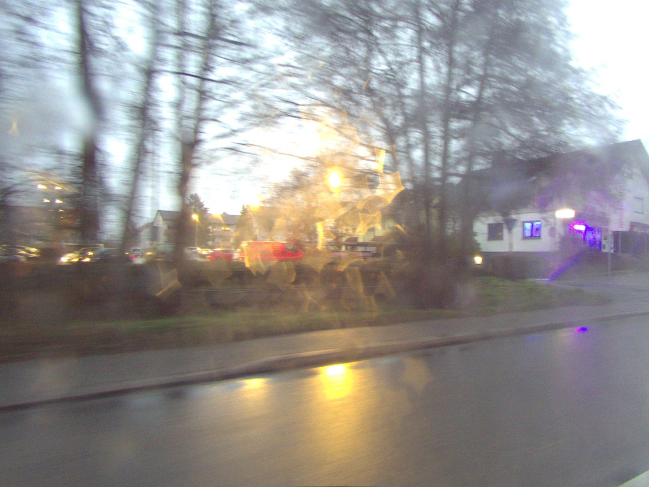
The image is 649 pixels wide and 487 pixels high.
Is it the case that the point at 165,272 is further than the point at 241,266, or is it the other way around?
the point at 241,266

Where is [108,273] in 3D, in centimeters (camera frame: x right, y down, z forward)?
(-429, 57, 812)

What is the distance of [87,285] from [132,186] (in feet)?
6.77

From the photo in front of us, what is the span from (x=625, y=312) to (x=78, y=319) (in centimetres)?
1287

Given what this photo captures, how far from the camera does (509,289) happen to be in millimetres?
14592

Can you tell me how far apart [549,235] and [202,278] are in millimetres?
20020

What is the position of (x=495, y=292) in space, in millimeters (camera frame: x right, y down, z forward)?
(6278, 1731, 14448)

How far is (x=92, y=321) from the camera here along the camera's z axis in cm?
774

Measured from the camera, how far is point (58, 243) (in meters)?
7.85

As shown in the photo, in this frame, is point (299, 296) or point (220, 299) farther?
point (299, 296)

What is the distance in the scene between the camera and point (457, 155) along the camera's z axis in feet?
32.4

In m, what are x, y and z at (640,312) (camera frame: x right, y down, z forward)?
(8.55, 1.80, 10.48)

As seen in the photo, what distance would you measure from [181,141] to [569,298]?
11694 mm

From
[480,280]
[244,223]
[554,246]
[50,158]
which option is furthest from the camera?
[244,223]

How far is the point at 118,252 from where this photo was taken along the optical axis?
26.9 ft

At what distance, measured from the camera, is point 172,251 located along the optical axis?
9.04 meters

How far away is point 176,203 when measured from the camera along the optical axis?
358 inches

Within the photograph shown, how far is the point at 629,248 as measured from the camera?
35.3 metres

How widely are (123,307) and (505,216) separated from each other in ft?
52.9

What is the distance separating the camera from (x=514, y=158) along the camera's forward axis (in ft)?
29.9

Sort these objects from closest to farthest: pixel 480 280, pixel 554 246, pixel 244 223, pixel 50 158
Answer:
pixel 50 158 < pixel 480 280 < pixel 554 246 < pixel 244 223

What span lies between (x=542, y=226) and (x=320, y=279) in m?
21.3

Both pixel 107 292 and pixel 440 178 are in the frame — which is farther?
pixel 440 178
